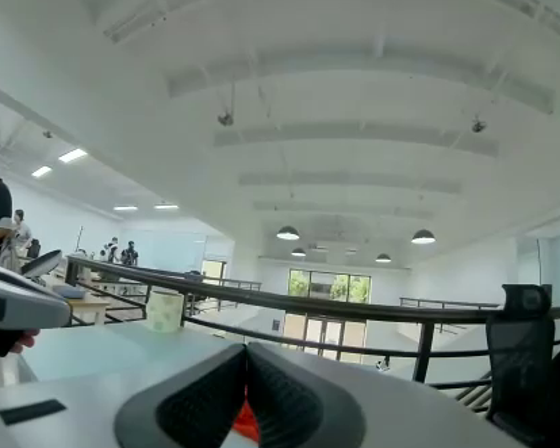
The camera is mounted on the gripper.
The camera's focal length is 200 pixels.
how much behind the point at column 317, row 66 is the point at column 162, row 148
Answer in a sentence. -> Behind the point at column 317, row 66, at a greater camera distance, sits the point at column 162, row 148, by 0.49 meters.
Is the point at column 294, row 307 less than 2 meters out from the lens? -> yes
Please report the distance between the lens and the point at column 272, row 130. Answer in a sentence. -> From where the picture was taken, the point at column 272, row 130 is about 3.67 meters away.
